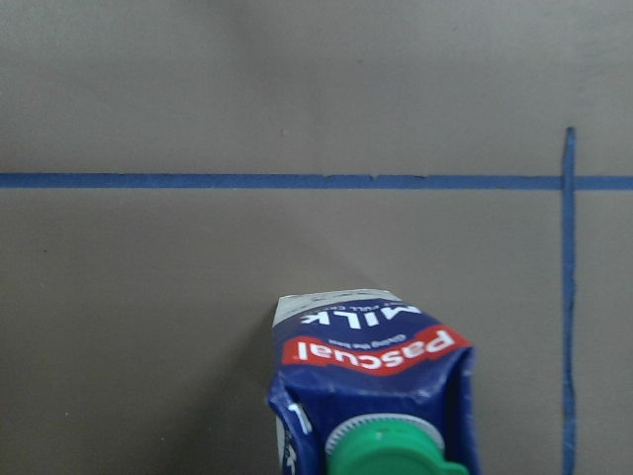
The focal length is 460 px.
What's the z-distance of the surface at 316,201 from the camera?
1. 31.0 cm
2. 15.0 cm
1.

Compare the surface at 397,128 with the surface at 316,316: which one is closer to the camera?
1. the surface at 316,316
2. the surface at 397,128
1.

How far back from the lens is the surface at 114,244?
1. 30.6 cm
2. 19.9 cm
1.

